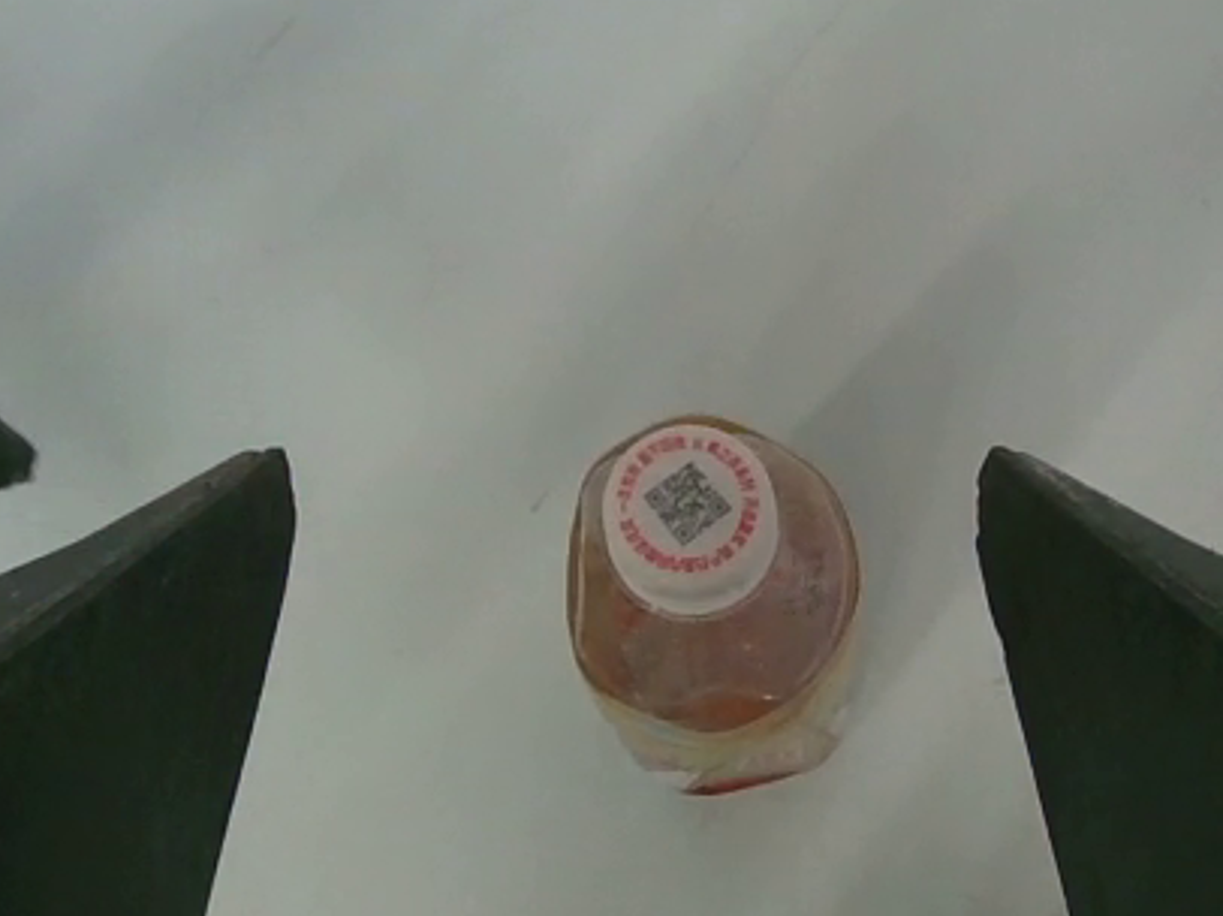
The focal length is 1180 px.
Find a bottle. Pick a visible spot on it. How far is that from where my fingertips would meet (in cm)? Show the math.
Where the fingertips would meet: pixel (630, 478), depth ≈ 14.9 cm
Bottle: pixel (709, 564), depth ≈ 19.5 cm
Forward = object depth − fingertip depth = 19.5 − 14.9 = 4.6 cm
Right of the fingertips ≈ 1.3 cm
Down from the fingertips ≈ 2.0 cm
Total distance = √(forward² + right² + down²) = √(4.6² + 1.3² + 2.0²) = 5.2 cm
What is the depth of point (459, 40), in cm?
48.7
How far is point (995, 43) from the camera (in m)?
0.453
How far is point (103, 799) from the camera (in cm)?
9.8
